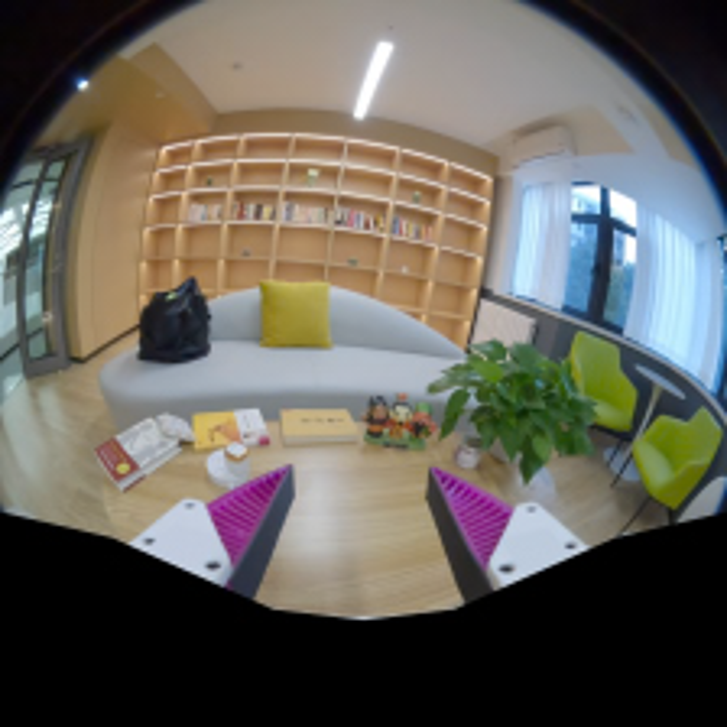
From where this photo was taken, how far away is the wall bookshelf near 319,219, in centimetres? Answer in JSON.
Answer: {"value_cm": 266.9}
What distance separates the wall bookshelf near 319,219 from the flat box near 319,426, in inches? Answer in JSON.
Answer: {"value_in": 101.1}
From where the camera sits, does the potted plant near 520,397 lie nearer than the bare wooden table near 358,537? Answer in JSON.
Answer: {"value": false}
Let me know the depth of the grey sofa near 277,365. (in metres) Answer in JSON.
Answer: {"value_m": 1.255}
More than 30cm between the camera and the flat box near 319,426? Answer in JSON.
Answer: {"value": true}
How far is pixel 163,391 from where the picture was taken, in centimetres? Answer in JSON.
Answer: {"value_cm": 87.0}
